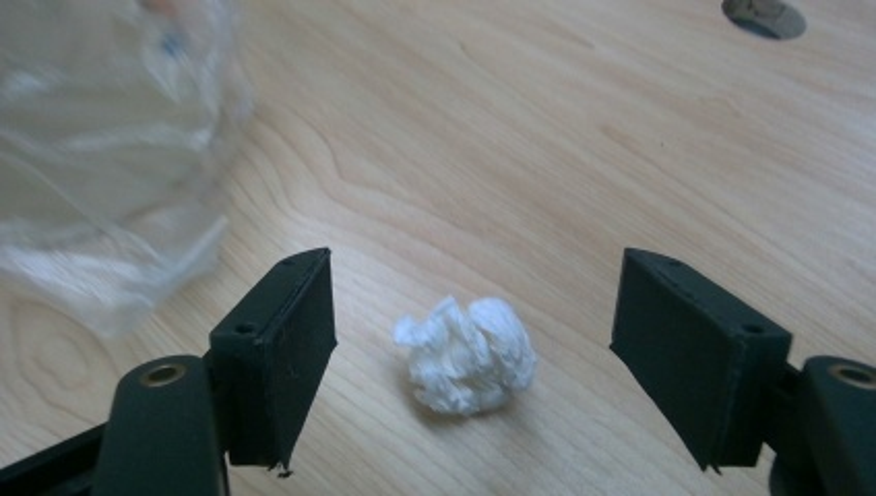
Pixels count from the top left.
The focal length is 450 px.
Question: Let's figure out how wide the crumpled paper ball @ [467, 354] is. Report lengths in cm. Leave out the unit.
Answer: 4.0

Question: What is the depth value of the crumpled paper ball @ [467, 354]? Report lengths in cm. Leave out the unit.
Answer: 13.6

